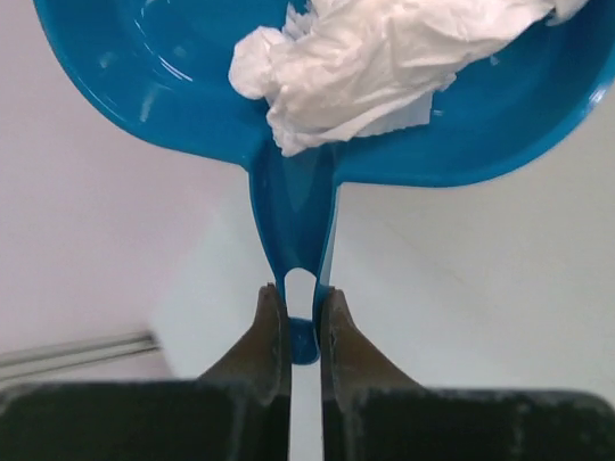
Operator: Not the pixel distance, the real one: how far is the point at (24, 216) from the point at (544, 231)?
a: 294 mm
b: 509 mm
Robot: b
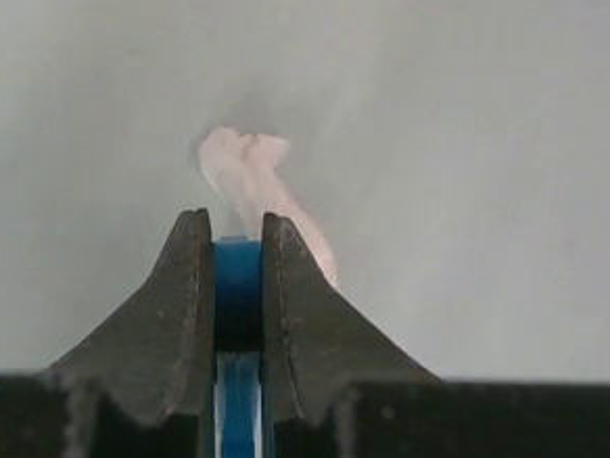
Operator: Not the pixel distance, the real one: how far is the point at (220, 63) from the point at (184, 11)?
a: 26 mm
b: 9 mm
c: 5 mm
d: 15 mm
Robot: a
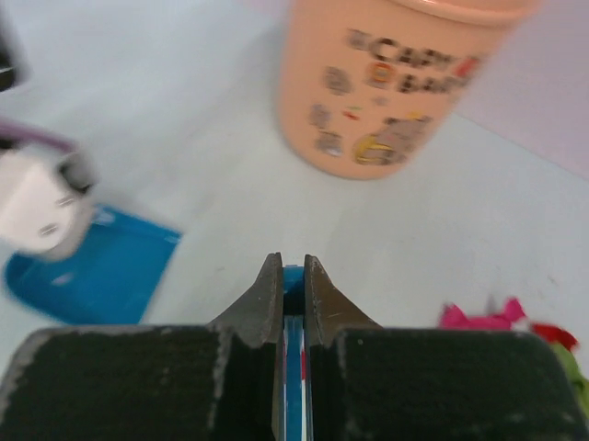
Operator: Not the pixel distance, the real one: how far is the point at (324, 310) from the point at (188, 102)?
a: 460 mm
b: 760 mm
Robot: a
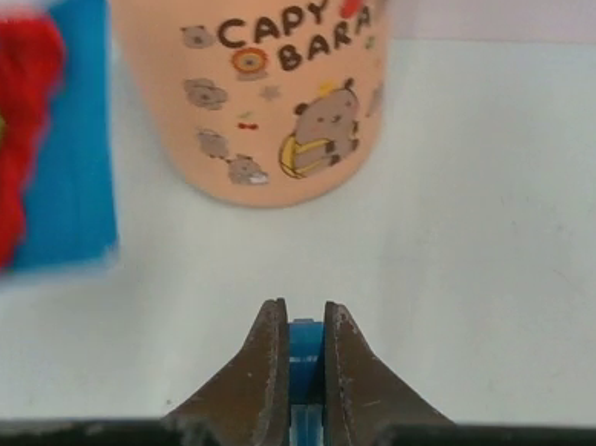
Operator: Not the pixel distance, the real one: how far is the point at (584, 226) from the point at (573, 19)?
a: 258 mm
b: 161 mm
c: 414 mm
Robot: a
